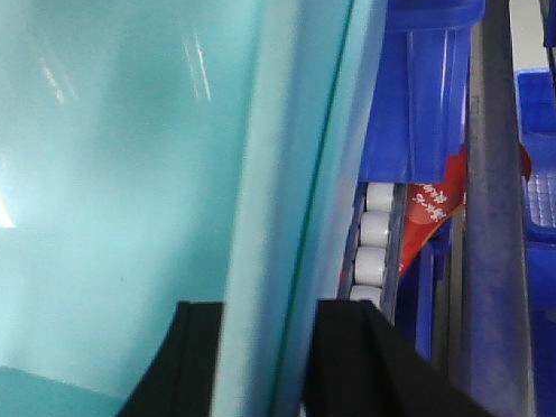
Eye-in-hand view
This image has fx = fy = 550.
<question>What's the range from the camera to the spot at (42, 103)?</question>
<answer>20.1 centimetres</answer>
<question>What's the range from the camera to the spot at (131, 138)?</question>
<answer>18.9 centimetres</answer>
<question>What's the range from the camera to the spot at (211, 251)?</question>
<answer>21.3 centimetres</answer>
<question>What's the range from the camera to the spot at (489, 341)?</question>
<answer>34.2 centimetres</answer>
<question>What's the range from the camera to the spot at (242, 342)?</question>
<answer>8.0 centimetres</answer>
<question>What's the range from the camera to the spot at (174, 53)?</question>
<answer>19.1 centimetres</answer>
